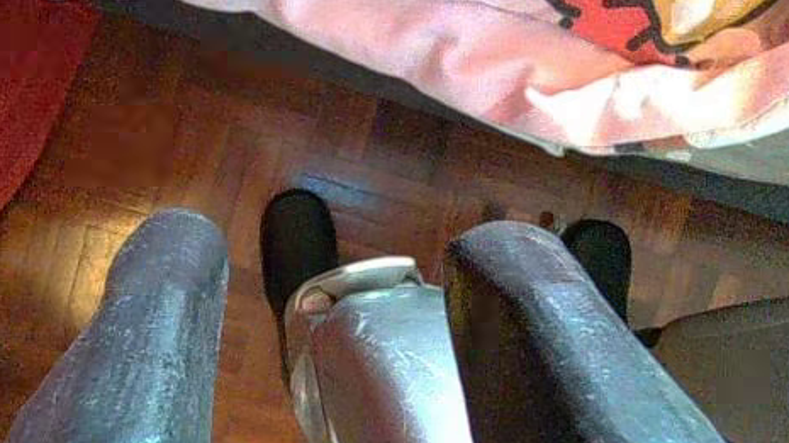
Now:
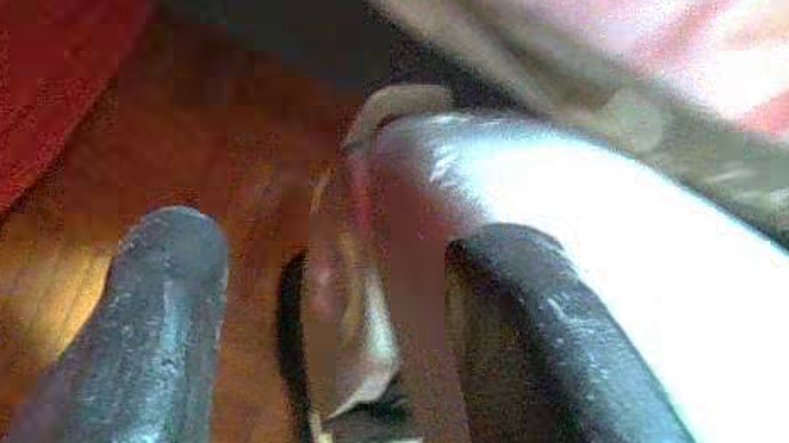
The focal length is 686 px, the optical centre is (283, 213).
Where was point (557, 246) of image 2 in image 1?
on the gripper
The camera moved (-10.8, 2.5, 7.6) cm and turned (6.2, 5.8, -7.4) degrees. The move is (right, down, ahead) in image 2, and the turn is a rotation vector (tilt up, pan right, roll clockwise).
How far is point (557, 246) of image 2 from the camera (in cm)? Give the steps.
Same point in image 1: it moves with the camera, so can't triangulate
Estimated depth ≈ 8.7 cm
